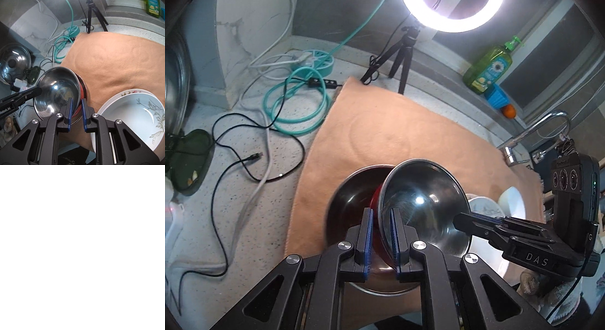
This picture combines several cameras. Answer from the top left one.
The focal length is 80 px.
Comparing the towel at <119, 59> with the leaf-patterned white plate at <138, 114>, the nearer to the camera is the leaf-patterned white plate.
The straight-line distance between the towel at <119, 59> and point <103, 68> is 64 mm.
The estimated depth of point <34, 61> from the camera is 512 mm.
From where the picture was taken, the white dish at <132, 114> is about 147 mm away.
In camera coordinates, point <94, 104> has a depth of 211 mm.
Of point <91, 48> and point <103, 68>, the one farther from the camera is point <91, 48>.
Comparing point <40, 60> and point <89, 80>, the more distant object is point <40, 60>.
